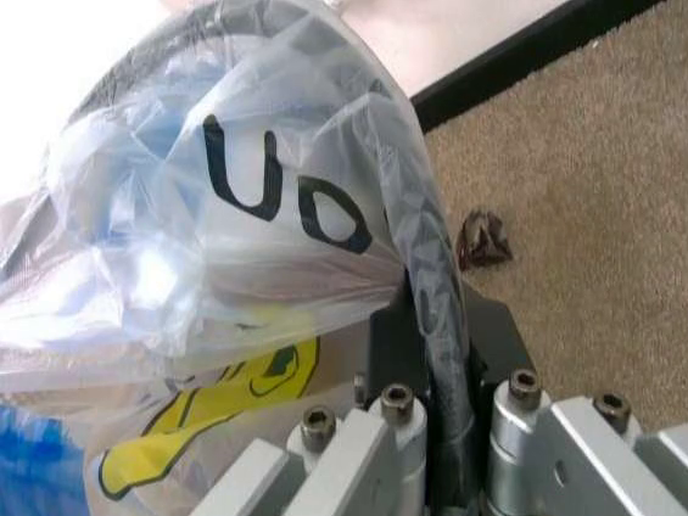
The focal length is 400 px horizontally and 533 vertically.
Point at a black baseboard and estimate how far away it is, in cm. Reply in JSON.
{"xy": [582, 29], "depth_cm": 41.9}
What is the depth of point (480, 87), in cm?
47.5
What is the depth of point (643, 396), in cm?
33.9
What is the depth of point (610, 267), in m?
0.38
